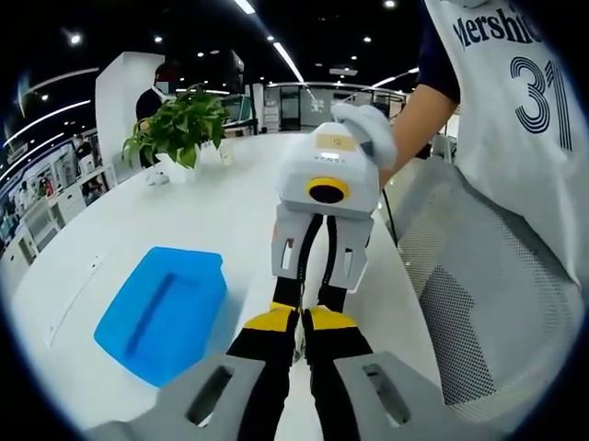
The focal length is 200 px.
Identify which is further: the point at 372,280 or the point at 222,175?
the point at 222,175

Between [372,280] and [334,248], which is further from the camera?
[372,280]

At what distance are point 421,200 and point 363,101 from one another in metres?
6.515

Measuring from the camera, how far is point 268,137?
4.894 ft

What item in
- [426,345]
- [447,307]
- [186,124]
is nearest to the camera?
[426,345]

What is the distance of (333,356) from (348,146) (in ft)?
0.375

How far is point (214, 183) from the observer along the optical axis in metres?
0.575

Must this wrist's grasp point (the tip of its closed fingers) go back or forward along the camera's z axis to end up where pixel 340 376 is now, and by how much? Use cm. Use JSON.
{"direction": "back", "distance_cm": 7.0}

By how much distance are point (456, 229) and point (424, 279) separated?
0.095 metres

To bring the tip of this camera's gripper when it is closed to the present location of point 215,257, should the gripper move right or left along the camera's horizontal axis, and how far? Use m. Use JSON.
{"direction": "left", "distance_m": 0.101}

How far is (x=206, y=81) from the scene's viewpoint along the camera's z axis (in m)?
3.975

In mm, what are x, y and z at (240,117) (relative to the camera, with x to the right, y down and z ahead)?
(-521, -953, 1533)

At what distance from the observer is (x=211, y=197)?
1.565ft

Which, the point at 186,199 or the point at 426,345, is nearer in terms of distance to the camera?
the point at 426,345

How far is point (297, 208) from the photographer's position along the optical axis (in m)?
0.164

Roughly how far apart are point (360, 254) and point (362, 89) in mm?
6805

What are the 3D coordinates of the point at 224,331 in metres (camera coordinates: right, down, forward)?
(-0.083, 0.123, 0.181)

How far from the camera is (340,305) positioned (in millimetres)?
142

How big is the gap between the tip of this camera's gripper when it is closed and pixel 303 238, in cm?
6.7

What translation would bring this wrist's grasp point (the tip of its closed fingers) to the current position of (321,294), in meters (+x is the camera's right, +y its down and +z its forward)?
(0.015, 0.000, 0.032)

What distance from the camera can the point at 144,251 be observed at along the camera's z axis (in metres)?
0.287

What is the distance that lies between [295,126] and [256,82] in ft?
6.841

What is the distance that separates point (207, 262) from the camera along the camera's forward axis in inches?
8.60

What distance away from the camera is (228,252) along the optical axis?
0.983ft

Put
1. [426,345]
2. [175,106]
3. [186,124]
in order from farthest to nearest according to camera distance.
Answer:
[175,106], [186,124], [426,345]

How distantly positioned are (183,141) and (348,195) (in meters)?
0.586

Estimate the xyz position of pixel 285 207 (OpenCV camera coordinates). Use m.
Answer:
(-0.011, -0.013, 0.170)
